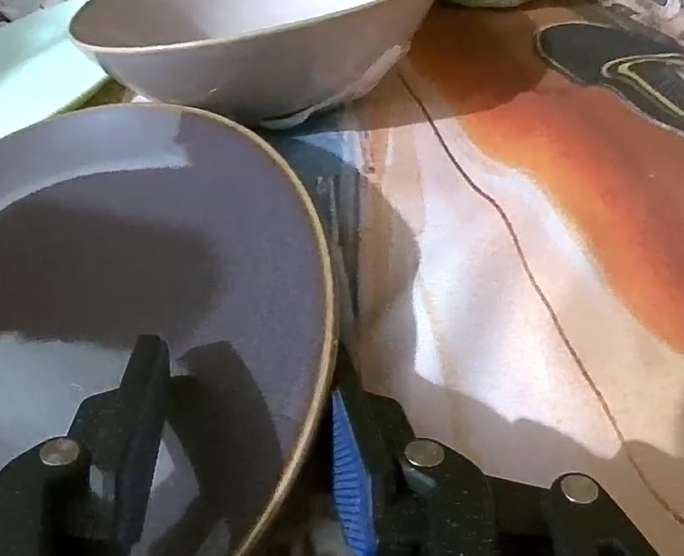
Operator: Is the pinkish-grey bowl @ column 259, row 12 nearer to the point the photo was taken from than the grey-purple plate @ column 81, row 275? Reply YES or NO.
Robot: NO.
Operator: The spot at pixel column 261, row 162 vs the spot at pixel column 590, row 112, which is nearer the lens?
Robot: spot at pixel column 261, row 162
Operator: How far is the spot at pixel column 540, row 104 from me, looking through this camera? Report lengths in millimeters. No need to be exact. Leave out the unit.
Robot: 183
Operator: What's the distance to the spot at pixel column 156, row 536 from the camera position? Report lengths in millimeters. No need to be exact. Leave out the unit.
Robot: 84
Operator: In this image, which is closer: the spot at pixel column 498, row 124 or the spot at pixel column 676, row 229?
Robot: spot at pixel column 676, row 229
Operator: Along the viewing direction, how far away is the spot at pixel column 8, row 254? Report lengths in millimeters. No need to be exact. Leave out the unit.
Robot: 150
